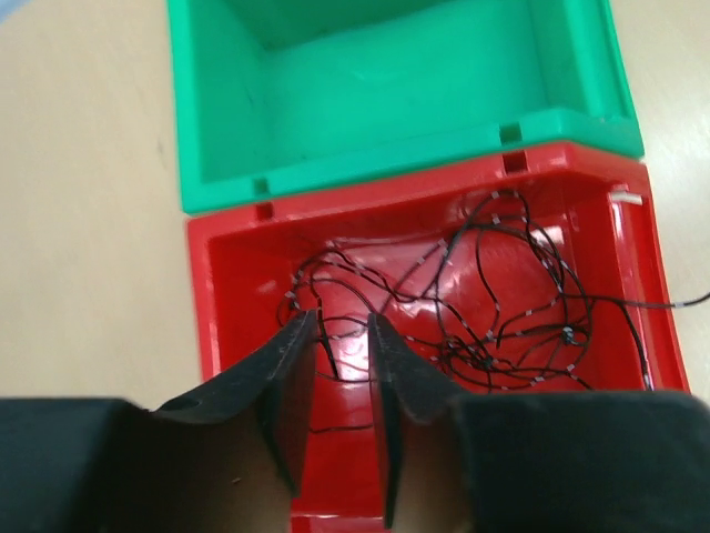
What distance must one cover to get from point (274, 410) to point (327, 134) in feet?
0.591

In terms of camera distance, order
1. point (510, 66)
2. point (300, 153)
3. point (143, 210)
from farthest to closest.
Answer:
point (143, 210)
point (300, 153)
point (510, 66)

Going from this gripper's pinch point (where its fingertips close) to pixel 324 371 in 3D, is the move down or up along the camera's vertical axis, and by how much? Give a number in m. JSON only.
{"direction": "down", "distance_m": 0.035}

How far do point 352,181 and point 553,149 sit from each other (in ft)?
0.216

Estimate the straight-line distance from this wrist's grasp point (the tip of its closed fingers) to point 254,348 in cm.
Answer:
5.4

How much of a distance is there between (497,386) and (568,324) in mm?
43

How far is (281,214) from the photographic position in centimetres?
15.7

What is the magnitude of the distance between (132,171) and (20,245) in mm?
98

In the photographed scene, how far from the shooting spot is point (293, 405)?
0.106 metres

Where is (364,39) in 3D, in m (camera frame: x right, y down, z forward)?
(0.003, -0.125, 0.232)

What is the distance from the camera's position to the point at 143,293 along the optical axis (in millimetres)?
260

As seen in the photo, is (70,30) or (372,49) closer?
(372,49)

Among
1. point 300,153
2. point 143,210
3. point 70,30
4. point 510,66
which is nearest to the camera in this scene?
point 510,66

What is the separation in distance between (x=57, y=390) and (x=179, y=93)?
21.4 centimetres

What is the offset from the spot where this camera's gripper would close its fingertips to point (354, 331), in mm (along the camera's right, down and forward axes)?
(4, 14, 73)

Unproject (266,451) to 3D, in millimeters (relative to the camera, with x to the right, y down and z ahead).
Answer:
(-16, 32, 77)

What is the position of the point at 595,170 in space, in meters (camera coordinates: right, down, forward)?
(0.082, -0.035, 0.149)

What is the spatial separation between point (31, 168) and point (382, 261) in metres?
0.247

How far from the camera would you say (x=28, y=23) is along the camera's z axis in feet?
0.963

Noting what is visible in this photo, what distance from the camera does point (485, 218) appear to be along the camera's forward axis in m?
0.198

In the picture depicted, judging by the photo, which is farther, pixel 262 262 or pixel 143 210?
pixel 143 210

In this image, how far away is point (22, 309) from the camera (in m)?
0.282

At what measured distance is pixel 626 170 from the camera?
161mm

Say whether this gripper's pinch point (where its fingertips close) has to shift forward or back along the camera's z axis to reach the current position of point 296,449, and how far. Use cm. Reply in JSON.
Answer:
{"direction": "back", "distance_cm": 3.7}

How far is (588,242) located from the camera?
0.595 ft

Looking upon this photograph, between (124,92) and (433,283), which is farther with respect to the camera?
(124,92)

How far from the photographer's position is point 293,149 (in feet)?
0.778
